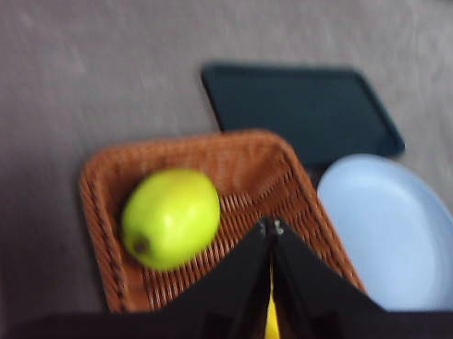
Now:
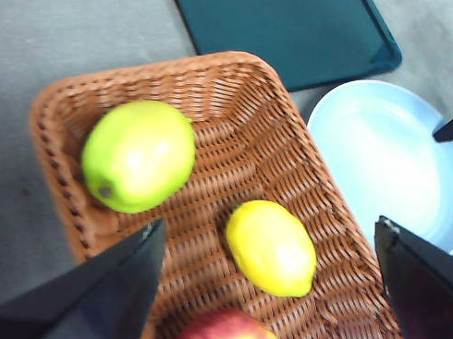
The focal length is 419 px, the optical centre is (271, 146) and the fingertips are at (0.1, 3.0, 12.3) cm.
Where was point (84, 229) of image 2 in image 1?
[119, 280]
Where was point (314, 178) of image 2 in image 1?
[327, 249]
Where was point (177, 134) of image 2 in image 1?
[207, 199]
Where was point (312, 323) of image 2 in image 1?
out of view
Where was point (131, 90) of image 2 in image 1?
[167, 159]
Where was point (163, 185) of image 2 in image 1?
[191, 244]
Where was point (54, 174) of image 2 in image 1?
[98, 229]
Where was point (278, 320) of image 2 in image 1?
out of view
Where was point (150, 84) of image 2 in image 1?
[183, 155]
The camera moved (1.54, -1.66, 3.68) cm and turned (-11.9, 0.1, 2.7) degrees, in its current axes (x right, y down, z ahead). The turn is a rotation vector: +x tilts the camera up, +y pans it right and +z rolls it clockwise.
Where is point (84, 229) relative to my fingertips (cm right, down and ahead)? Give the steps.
Same point in image 1: (119, 280)
Lens distortion: small
Corrected for the turn = (119, 280) rotated by (11.9, -0.1, -2.7) degrees = (129, 196)
Disparity in x = 129 - 84 = 45 px
Pixels from centre = 129 - 271 = -142 px
Depth = (focal length × move right - pixels from centre × move ahead) / disparity = (419 × 1.54 - (-142) × 3.68) / 45 = (645.26 - (-522.56)) / 45 = 1167.82 / 45 = 26.0 cm
Right of the camera = (x - centre x) × depth / focal length = (84 - 271) × 26.0 / 419 = -11.6 cm
Down from the camera = (y - centre y) × depth / focal length = (229 - 146) × 26.0 / 419 = 5.2 cm
Offset = (right, down, depth) - fingertips = (-11.6, 5.2, 26.0) - (0.1, 3.0, 12.3) = (-11.7, 2.2, 13.7) cm
Between the fingers? no
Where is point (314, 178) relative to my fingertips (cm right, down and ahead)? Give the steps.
Same point in image 1: (327, 249)
Lens distortion: small
Corrected for the turn = (327, 249) rotated by (11.9, -0.1, -2.7) degrees = (327, 157)
Disparity in y = 157 - 178 = -21 px
Pixels from centre = 157 - 146 = 11 px
Depth = (focal length × move down - pixels from centre × move ahead) / disparity = (419 × (-1.66) - 11 × 3.68) / (-21) = (-695.54 - 40.48) / (-21) = -736.02 / (-21) = 35.0 cm
Right of the camera = (x - centre x) × depth / focal length = (314 - 271) × 35.0 / 419 = 3.6 cm
Down from the camera = (y - centre y) × depth / focal length = (178 - 146) × 35.0 / 419 = 2.7 cm
Offset = (right, down, depth) - fingertips = (3.6, 2.7, 35.0) - (0.1, 3.0, 12.3) = (3.5, -0.3, 22.7) cm
Between the fingers? no
